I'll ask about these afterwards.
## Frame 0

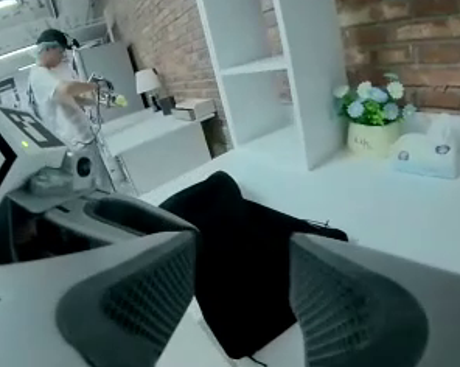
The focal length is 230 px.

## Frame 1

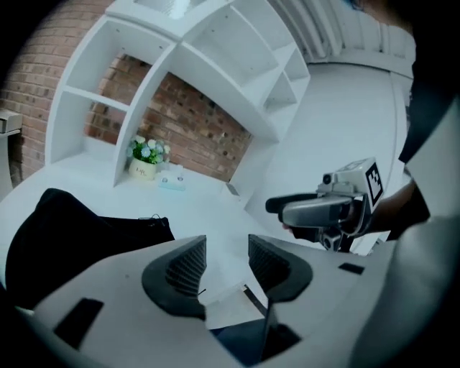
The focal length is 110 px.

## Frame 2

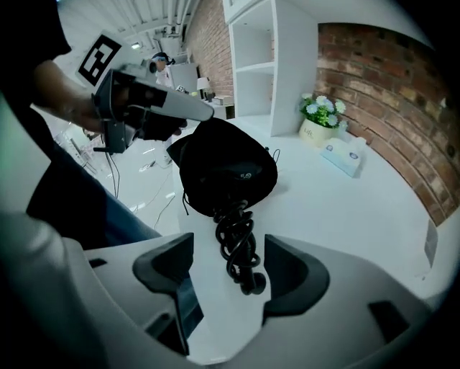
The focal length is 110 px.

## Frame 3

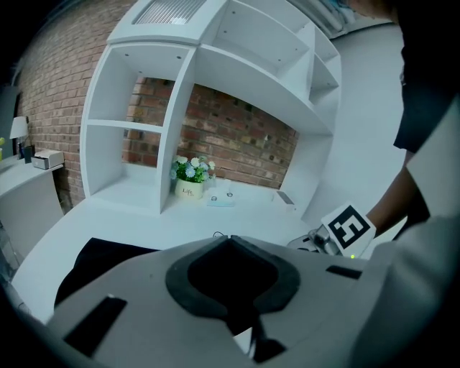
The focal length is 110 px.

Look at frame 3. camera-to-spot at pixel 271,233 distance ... 38.9 centimetres
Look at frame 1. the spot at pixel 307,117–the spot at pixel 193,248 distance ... 129.4 centimetres
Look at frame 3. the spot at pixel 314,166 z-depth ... 52.7 centimetres
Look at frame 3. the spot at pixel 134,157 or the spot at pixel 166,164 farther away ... The spot at pixel 134,157
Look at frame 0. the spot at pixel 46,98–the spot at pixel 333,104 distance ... 148.5 centimetres
